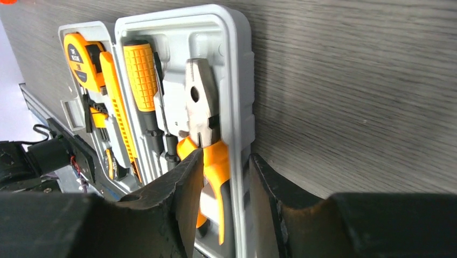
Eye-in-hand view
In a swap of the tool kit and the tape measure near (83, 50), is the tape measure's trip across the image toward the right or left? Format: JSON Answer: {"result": "right"}
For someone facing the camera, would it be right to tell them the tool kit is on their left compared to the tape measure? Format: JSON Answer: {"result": "yes"}
